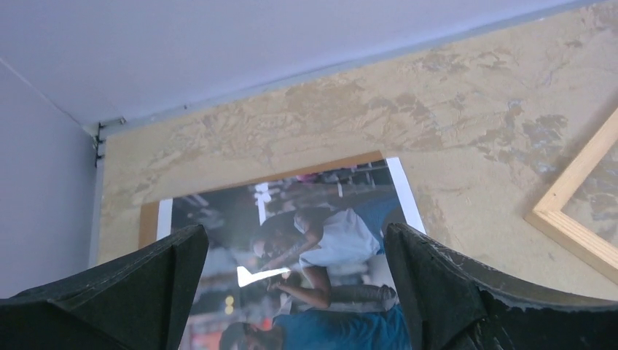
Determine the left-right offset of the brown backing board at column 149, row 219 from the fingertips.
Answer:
left: 0.189 meters
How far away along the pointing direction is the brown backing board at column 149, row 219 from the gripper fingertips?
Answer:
0.134 meters
